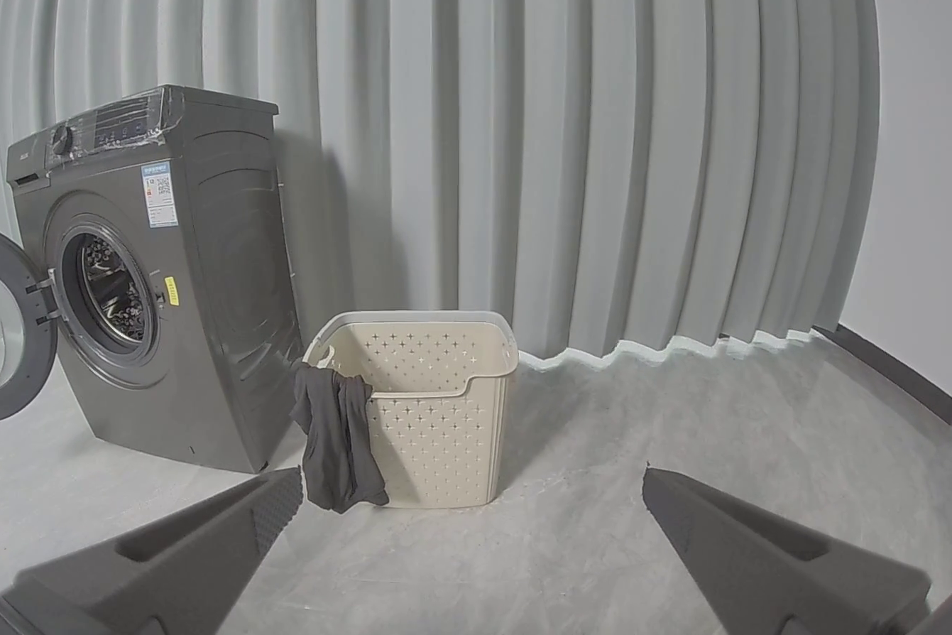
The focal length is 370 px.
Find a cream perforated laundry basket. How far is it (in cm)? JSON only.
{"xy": [436, 405], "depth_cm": 61.5}
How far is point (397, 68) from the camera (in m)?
0.978
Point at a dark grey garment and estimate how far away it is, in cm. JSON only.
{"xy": [336, 437], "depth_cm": 56.3}
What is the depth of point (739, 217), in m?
1.088
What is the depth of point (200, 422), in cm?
69.0
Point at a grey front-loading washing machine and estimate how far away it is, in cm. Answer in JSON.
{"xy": [165, 266], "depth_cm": 56.3}
